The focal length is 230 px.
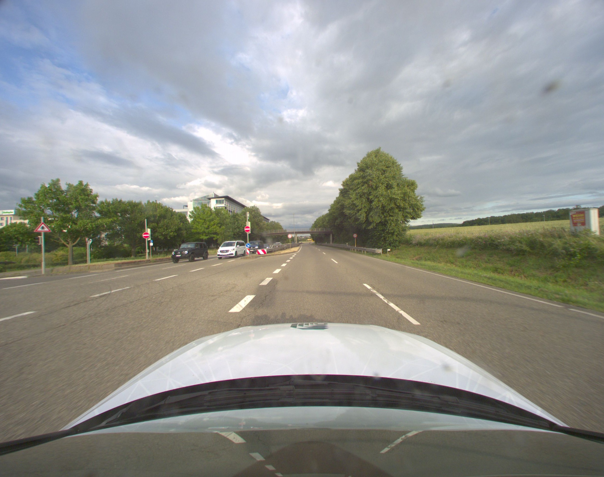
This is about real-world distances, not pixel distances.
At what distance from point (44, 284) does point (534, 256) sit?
2358cm

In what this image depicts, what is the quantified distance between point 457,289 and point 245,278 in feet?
24.8

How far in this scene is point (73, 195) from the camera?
27.5m

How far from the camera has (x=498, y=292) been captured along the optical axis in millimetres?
6379

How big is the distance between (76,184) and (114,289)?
29.9m

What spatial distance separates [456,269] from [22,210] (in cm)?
4235

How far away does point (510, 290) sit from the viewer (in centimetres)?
661

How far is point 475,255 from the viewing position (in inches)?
547

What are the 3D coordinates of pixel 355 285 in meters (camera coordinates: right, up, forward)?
(1.69, -1.61, 7.66)

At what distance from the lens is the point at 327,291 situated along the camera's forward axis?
6.75 m

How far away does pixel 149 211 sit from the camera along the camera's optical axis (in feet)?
119

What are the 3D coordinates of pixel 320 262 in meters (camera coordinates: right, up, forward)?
(1.03, -1.80, 16.24)

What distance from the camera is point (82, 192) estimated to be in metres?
28.0

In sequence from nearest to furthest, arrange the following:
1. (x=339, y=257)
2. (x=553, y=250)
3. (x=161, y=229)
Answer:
(x=553, y=250)
(x=339, y=257)
(x=161, y=229)

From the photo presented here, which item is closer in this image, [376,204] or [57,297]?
[57,297]

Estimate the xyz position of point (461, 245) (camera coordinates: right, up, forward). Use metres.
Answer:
(11.11, -0.60, 16.13)

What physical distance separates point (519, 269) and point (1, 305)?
19229mm

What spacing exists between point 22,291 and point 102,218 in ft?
91.5

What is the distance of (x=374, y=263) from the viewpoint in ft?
49.5

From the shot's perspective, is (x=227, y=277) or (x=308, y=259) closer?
(x=227, y=277)

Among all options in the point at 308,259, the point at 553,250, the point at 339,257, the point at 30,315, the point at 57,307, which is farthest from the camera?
the point at 339,257

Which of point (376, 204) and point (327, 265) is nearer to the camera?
point (327, 265)

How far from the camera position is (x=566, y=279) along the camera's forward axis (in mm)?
8475
